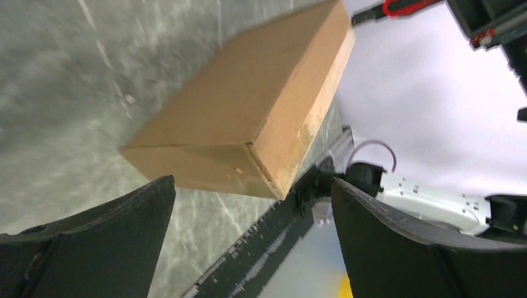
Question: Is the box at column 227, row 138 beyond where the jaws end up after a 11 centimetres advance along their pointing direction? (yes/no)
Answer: No

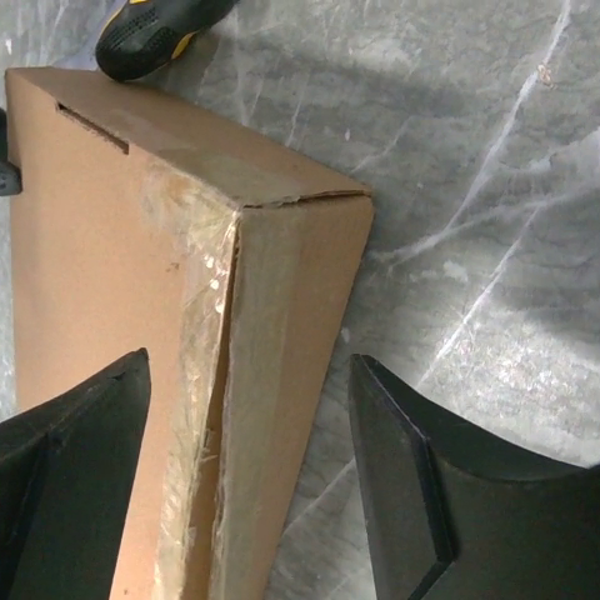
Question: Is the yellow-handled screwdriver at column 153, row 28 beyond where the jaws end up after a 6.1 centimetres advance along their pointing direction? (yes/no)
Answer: Yes

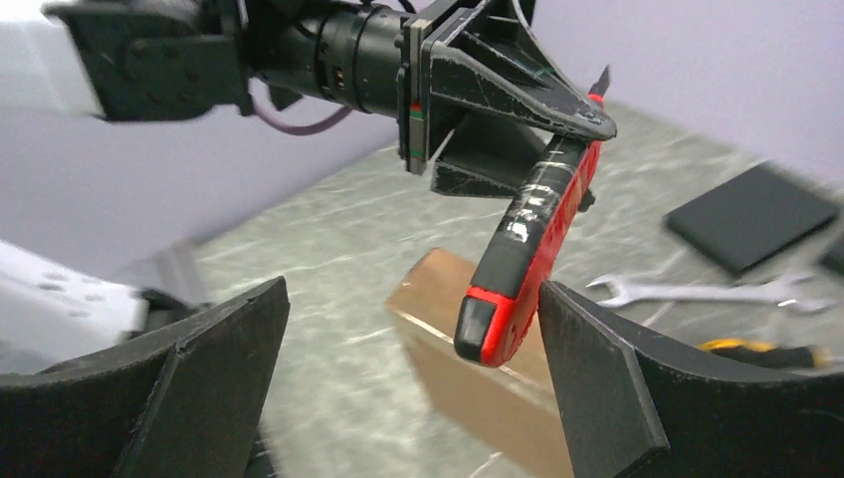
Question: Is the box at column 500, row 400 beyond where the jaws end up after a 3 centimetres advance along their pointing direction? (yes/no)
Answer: No

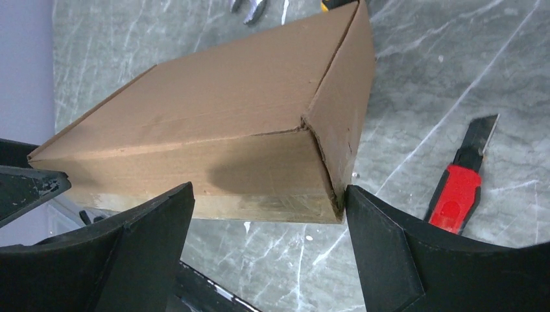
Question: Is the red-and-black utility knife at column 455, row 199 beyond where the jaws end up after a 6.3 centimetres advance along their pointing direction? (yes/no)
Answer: No

